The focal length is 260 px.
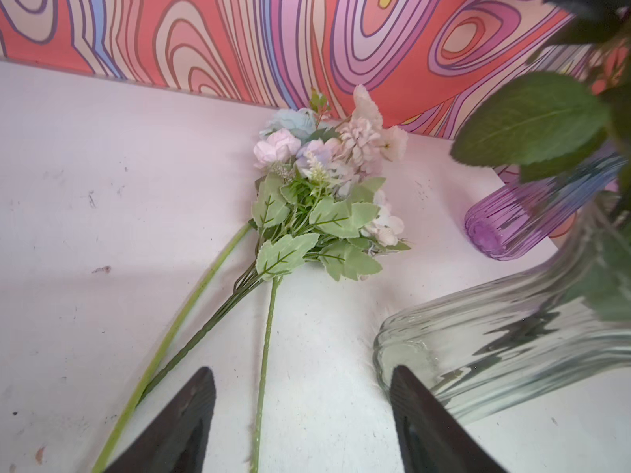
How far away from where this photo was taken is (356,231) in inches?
9.57

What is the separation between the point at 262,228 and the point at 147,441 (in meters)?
0.21

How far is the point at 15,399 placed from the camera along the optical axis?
17.0 cm

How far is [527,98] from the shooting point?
0.11 metres

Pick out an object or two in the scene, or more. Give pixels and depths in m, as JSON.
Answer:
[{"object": "loose flowers", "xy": [315, 196], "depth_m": 0.248}, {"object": "stem", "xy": [265, 348], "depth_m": 0.245}]

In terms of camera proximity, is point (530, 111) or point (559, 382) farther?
point (559, 382)

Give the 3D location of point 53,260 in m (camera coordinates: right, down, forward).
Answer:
(-0.228, 0.020, 0.219)

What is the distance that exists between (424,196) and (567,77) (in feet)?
1.33

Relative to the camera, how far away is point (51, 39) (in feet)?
1.10

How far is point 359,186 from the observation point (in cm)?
25.2

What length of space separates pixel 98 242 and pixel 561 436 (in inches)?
21.31

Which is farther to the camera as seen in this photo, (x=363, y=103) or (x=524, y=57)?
(x=524, y=57)

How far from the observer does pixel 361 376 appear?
0.887ft

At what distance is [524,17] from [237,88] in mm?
573

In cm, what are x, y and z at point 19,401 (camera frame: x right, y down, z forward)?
(-20.0, 10.4, 17.0)

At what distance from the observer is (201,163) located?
34.2cm

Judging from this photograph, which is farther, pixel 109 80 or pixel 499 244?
pixel 499 244

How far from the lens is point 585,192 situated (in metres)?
0.37
